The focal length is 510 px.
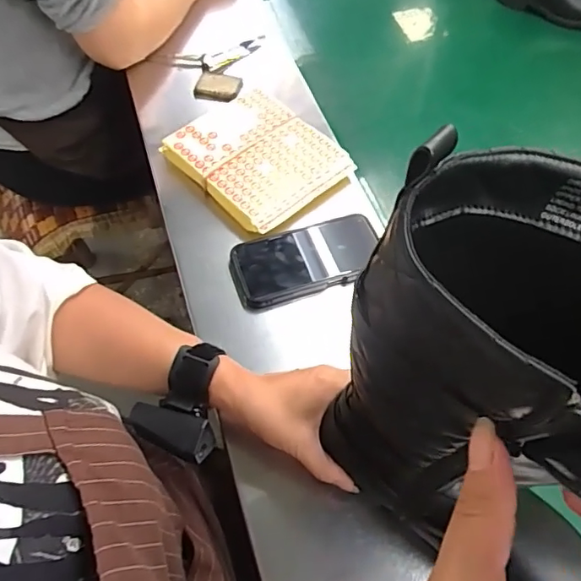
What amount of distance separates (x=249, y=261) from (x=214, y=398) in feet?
0.604

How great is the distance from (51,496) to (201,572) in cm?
21.5

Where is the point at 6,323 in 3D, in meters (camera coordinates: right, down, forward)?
(-0.208, 0.024, 0.376)

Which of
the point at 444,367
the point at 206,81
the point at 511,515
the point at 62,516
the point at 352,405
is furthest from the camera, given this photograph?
the point at 206,81

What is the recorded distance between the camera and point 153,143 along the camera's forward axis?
2.590 ft

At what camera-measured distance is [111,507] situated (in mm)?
284

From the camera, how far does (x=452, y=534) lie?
0.573ft

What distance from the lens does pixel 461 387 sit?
197mm

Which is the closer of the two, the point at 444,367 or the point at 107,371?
the point at 444,367

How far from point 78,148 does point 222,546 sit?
24.18 inches

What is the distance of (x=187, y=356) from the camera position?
427 mm

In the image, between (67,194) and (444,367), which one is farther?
(67,194)

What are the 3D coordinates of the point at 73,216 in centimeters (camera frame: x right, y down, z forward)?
(-37.5, -12.8, 88.7)

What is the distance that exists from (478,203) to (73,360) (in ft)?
1.140

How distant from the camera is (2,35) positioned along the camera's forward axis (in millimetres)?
652

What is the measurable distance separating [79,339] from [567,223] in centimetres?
36.6

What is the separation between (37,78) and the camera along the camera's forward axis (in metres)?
0.695

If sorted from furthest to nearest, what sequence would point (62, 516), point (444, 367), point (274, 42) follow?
point (274, 42) > point (62, 516) > point (444, 367)

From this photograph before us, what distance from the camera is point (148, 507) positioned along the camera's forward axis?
309 mm

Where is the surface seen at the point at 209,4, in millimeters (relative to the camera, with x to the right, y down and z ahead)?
(-133, -470, 844)

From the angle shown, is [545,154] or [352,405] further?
[352,405]

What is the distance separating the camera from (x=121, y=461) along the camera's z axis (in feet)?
1.020

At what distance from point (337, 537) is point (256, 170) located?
40.2 centimetres
